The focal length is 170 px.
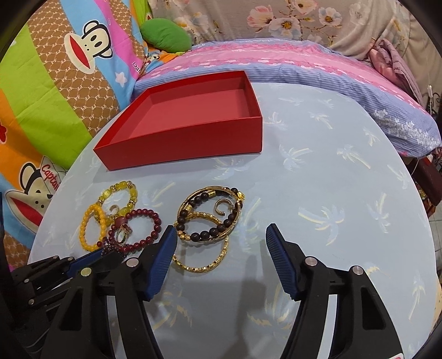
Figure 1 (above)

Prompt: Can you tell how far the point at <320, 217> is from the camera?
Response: Estimated at 14.4 cm.

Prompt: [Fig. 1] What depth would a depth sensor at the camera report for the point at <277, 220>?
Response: It's roughly 15.2 cm from the lens.

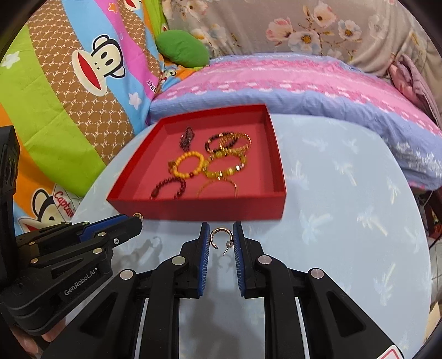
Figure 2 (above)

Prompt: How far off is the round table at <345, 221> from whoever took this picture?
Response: The depth is 17.1 cm.

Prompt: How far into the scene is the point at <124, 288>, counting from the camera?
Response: 5.4 cm from the camera.

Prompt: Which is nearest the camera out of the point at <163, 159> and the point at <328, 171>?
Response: The point at <328, 171> sits closer.

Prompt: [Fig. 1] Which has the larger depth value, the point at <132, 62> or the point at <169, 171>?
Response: The point at <132, 62> is farther.

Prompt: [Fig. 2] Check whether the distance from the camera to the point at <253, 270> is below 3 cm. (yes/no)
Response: No

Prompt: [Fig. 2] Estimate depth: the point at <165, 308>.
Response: The depth is 4.8 cm.

